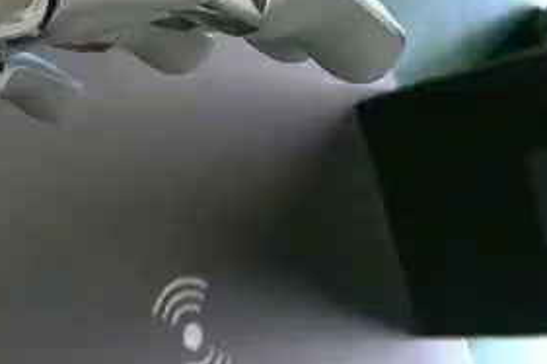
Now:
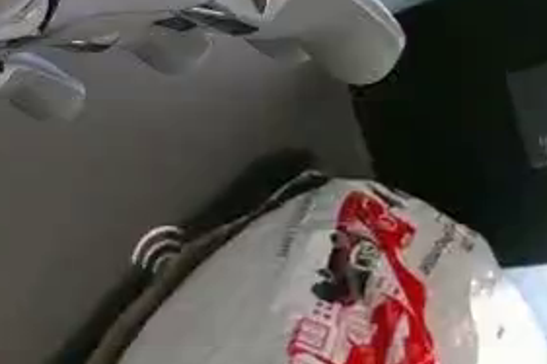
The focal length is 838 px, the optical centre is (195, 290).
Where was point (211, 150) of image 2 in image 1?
[235, 206]
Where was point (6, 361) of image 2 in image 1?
out of view
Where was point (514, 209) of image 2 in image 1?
[526, 281]
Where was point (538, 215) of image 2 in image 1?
out of view
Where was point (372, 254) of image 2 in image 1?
moved
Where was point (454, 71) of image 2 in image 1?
[476, 143]
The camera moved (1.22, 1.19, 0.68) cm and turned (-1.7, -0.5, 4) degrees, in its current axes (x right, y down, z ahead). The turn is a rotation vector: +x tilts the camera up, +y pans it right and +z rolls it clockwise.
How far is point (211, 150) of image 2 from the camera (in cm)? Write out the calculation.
Same point in image 1: (235, 206)
Lens distortion: small
Corrected for the turn = (235, 206) rotated by (1.7, 0.5, -4) degrees = (236, 178)
Disparity in y = 178 − 150 = 28 px
Pixels from centre = 178 − 290 = -112 px
Depth = (focal length × move down − pixels from centre × move ahead) ÷ disparity = (838 × 1.19 − (-112) × 0.68) ÷ 28 = (997.22 − (-76.16)) ÷ 28 = 1073.38 ÷ 28 = 38.3 cm
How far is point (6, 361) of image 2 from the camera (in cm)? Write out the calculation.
Same point in image 1: out of view, so can't triangulate
Estimated depth ≈ 31.2 cm
